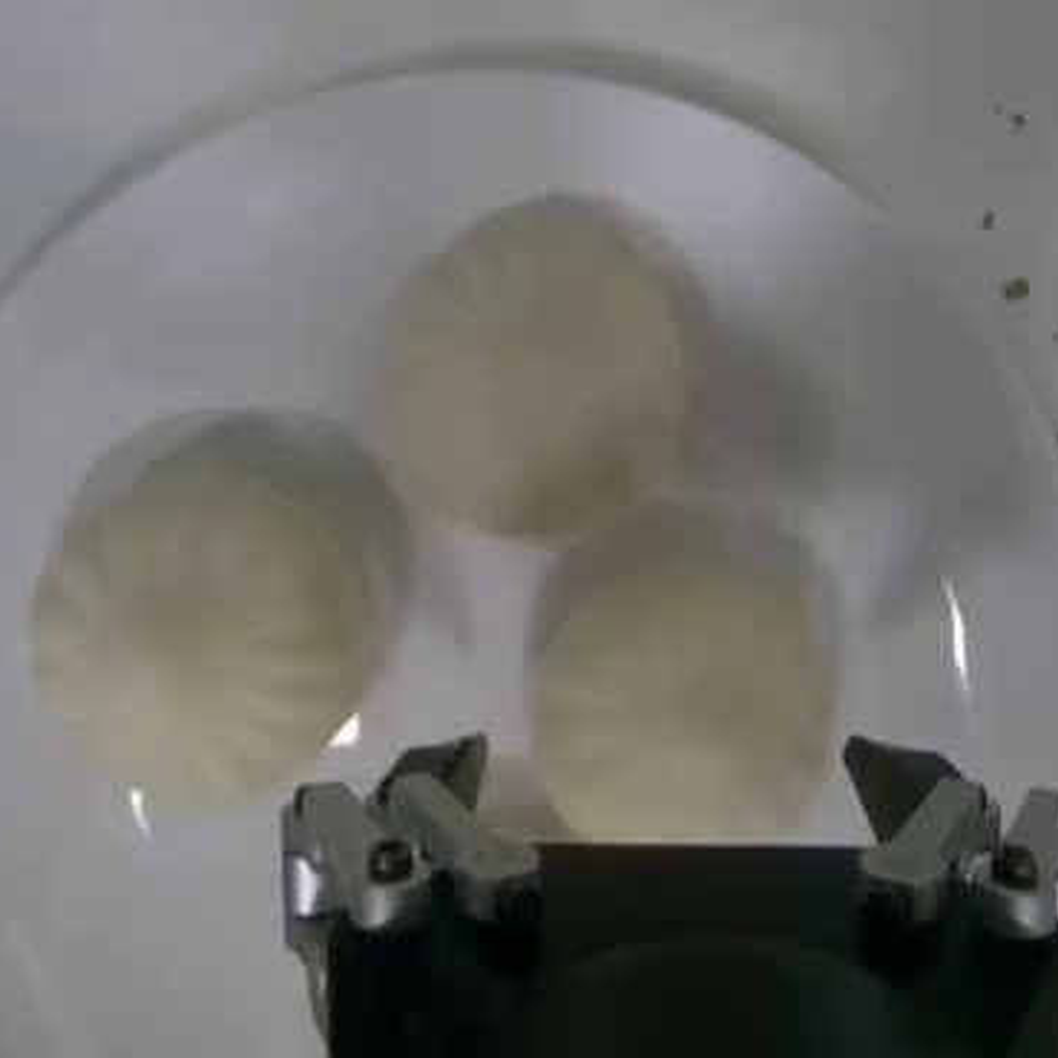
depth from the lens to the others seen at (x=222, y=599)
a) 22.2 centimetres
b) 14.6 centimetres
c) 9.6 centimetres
a) 22.2 centimetres
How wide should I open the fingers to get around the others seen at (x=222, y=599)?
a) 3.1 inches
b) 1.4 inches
a) 3.1 inches
